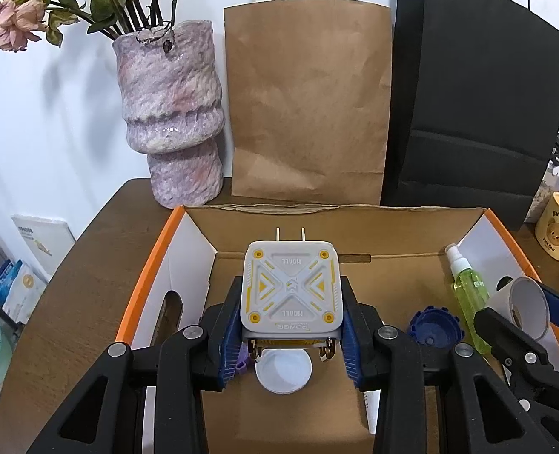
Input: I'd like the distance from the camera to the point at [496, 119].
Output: roughly 8.2 in
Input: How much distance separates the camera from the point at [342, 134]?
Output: roughly 11.4 in
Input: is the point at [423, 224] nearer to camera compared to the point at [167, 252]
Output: no
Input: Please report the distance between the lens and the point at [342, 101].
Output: roughly 10.6 in
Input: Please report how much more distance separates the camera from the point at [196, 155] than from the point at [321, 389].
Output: roughly 5.5 in
